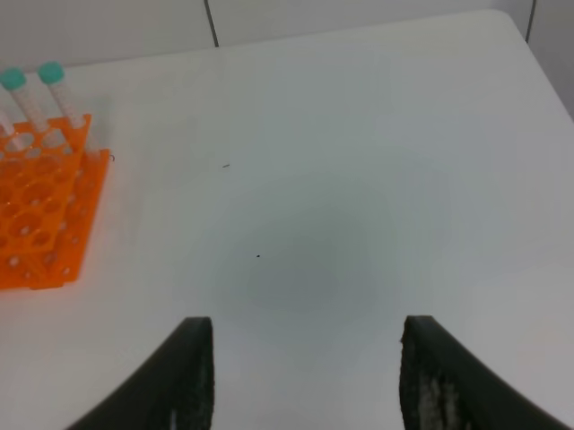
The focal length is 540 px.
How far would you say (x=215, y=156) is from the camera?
552mm

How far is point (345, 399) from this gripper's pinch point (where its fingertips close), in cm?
27.4

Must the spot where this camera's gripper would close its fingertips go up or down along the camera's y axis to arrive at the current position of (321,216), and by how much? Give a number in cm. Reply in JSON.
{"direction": "up", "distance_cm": 3.3}

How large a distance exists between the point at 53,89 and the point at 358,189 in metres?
0.291

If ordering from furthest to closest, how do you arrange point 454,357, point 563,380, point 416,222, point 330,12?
1. point 330,12
2. point 416,222
3. point 563,380
4. point 454,357

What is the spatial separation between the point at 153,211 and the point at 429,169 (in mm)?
261

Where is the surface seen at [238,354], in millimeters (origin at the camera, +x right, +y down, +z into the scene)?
(-35, 102, 407)

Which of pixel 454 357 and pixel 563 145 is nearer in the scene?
pixel 454 357

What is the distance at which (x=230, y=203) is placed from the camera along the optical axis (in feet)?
1.662

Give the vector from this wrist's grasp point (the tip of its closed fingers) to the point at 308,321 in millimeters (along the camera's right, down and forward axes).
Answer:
(14, 49, 297)

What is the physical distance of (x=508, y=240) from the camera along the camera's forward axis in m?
0.442

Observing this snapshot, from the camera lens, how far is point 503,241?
442mm

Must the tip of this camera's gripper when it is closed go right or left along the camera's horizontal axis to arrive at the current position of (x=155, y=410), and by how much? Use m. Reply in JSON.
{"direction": "left", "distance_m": 0.024}

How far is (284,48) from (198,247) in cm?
30.6

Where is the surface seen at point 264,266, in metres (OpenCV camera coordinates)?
(-0.018, 0.040, 0.455)

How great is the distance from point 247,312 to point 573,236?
0.878ft

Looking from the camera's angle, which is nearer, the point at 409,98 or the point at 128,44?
the point at 409,98

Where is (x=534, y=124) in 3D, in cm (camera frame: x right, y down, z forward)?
(23.9, -9.0, 52.4)

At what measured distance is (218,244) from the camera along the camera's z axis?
1.565 feet

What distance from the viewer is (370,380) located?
0.382 m

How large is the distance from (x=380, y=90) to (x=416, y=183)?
142 mm

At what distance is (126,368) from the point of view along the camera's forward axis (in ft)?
1.348

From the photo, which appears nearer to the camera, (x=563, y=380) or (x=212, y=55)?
(x=563, y=380)

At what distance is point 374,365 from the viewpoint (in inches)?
15.27

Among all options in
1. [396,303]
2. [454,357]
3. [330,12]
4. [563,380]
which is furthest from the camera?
[330,12]

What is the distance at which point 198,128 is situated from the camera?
584 millimetres

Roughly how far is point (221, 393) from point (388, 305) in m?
0.141
